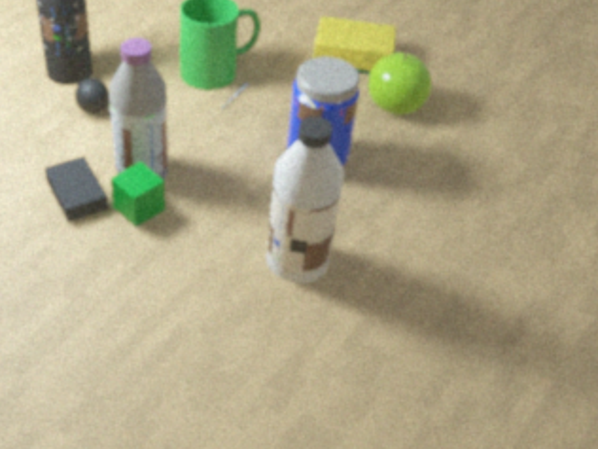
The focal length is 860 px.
Which would the camera see as farther away: the box at x=76, y=188 or point x=42, y=95? -> Point x=42, y=95
Quick check: how far is the bottle at x=305, y=205 from the box at x=76, y=188 in centimetres? -> About 27.1 centimeters
So how far away from us is the bottle at x=305, y=205 in this picture in centimetres? -> About 79.6 centimeters
Determine whether point x=101, y=40 is positioned at a distance of less than 300 centimeters from the camera. (Y/N) -> Y
